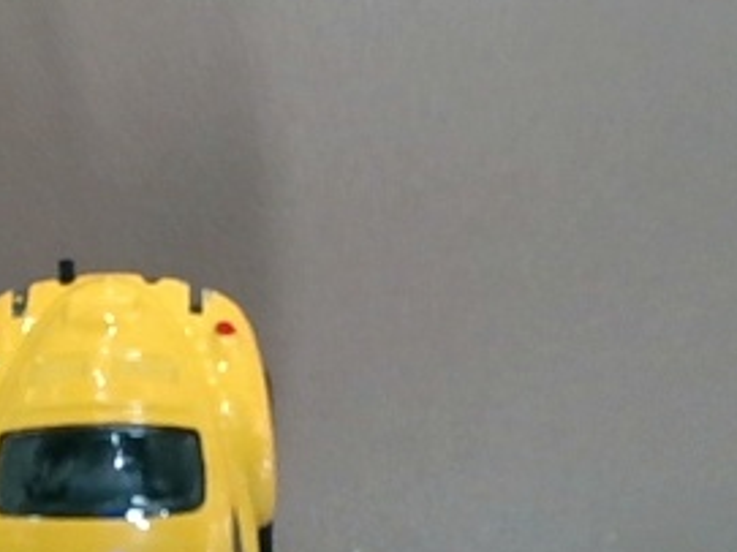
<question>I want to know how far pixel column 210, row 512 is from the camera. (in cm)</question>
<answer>Pixel column 210, row 512 sits about 13cm away.</answer>
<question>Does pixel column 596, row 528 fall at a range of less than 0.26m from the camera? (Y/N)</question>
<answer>Y</answer>
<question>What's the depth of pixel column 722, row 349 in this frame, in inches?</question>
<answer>I'd say 8in.</answer>
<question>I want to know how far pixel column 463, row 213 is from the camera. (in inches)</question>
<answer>About 7in.</answer>
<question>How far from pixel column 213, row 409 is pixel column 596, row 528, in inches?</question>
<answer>Approximately 4in.</answer>
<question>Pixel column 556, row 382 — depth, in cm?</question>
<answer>Roughly 19cm from the viewpoint.</answer>
